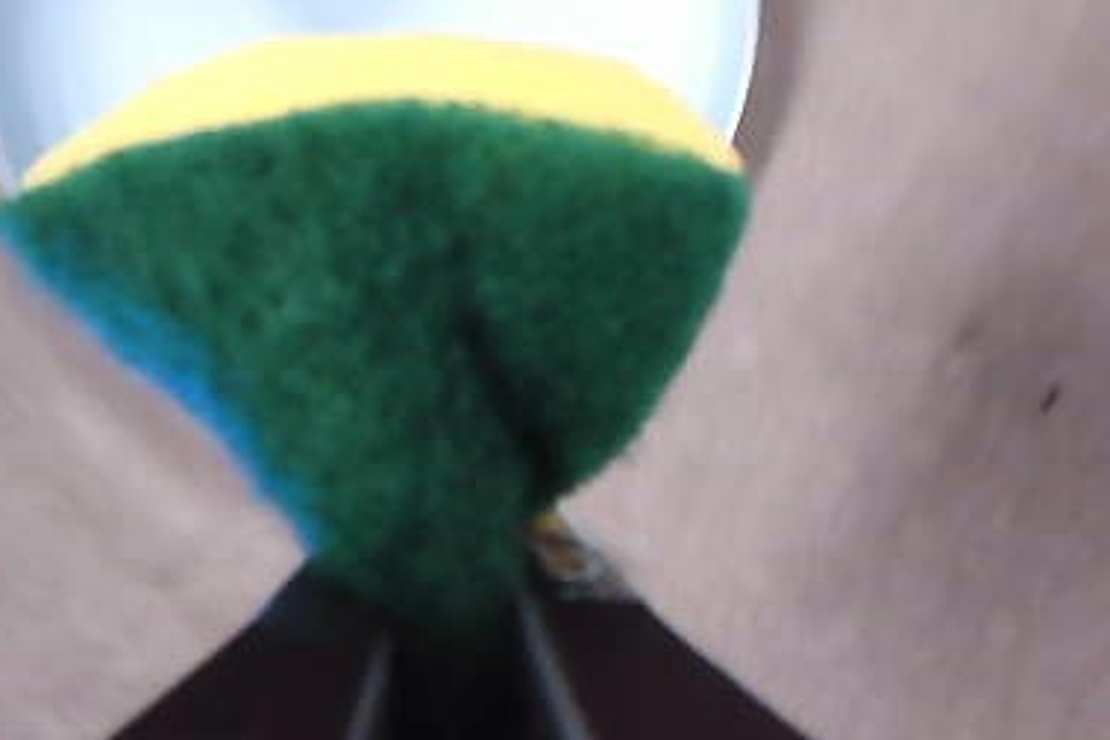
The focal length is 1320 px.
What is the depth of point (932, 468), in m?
0.324
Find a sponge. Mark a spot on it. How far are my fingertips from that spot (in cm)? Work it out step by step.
Where the fingertips would meet: pixel (450, 504), depth: about 13.4 cm
Sponge: pixel (418, 265), depth: about 9.6 cm
Ahead = object depth - fingertip depth = 9.6 - 13.4 = -3.8 cm
Right of the fingertips: about -0.2 cm
Down from the fingertips: about -2.5 cm
Distance = sqrt(ahead^2 + right^2 + down^2) = sqrt((-3.8)^2 + (-0.2)^2 + (-2.5)^2) = 4.6 cm
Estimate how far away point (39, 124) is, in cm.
36.3
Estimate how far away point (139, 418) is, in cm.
35.3
